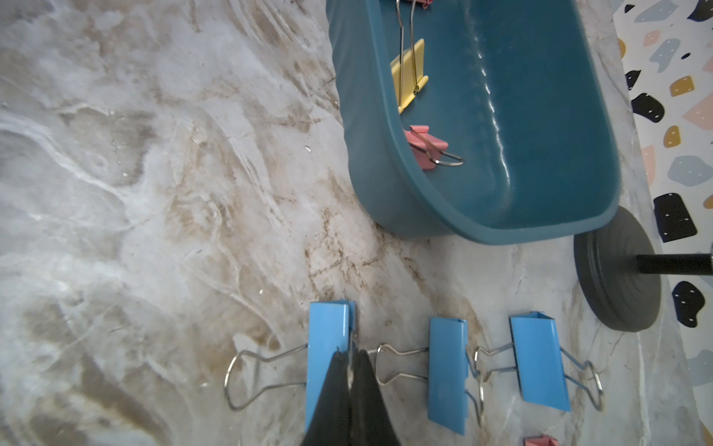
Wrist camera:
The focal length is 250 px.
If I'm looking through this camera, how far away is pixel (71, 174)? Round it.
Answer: 10 centimetres.
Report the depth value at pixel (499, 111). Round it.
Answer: 21 centimetres.
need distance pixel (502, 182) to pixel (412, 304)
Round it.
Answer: 12 centimetres.
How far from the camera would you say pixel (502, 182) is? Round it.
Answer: 20 centimetres.
